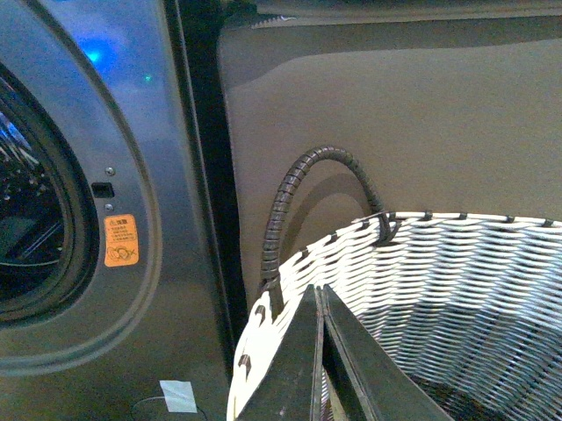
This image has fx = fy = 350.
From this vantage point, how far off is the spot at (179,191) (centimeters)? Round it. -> approx. 31 centimeters
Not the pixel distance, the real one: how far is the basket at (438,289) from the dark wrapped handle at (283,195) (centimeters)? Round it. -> approx. 23 centimeters
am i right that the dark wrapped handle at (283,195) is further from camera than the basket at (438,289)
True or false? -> false
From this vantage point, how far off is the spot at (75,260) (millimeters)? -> approx. 366 millimeters
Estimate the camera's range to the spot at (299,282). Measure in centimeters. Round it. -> approx. 28 centimeters
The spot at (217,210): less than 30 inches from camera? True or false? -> true
